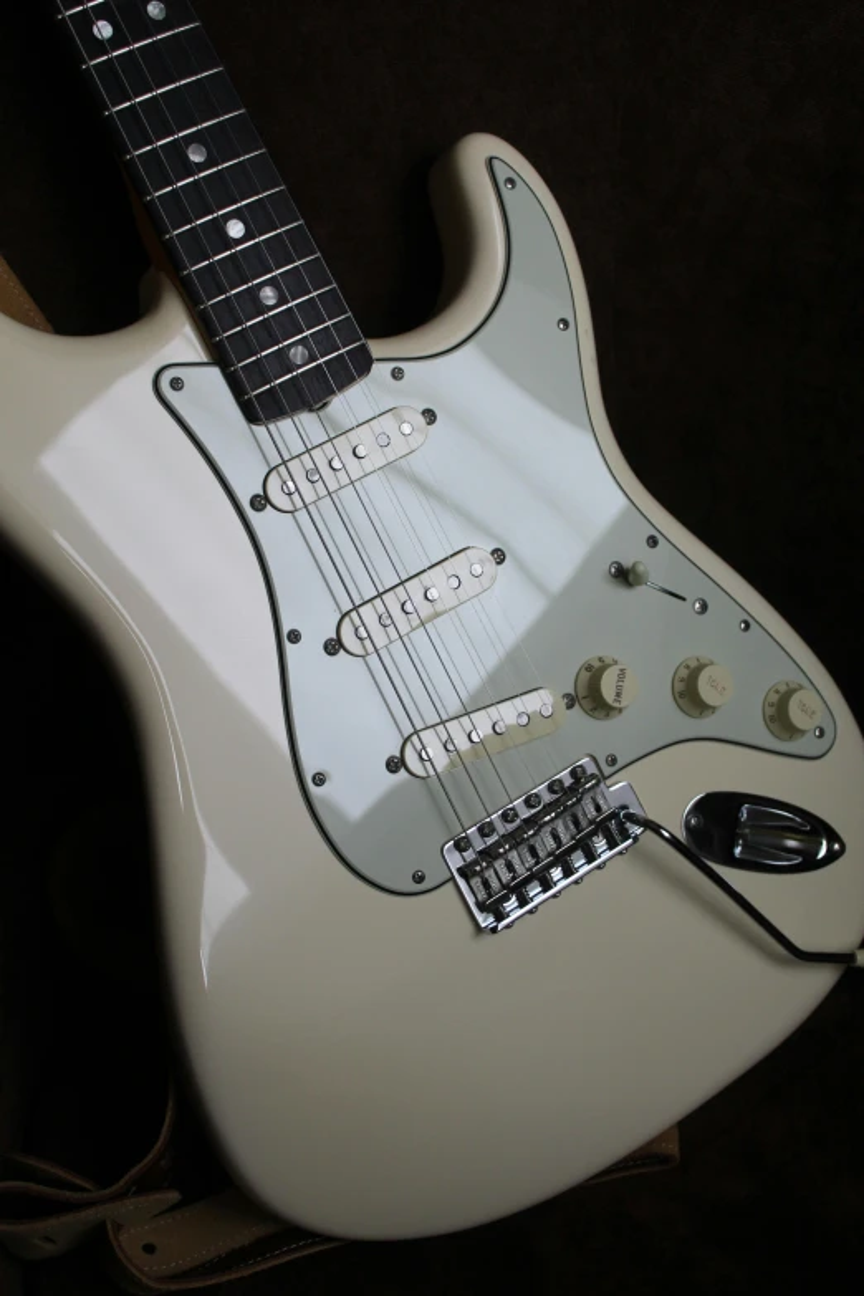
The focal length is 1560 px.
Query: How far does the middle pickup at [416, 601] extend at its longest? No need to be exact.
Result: Around 7 cm.
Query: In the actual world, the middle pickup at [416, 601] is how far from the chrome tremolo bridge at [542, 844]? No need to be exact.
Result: Around 11 cm.
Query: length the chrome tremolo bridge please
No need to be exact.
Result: Around 8 cm.
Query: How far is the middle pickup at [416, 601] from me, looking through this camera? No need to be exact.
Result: Around 62 cm.
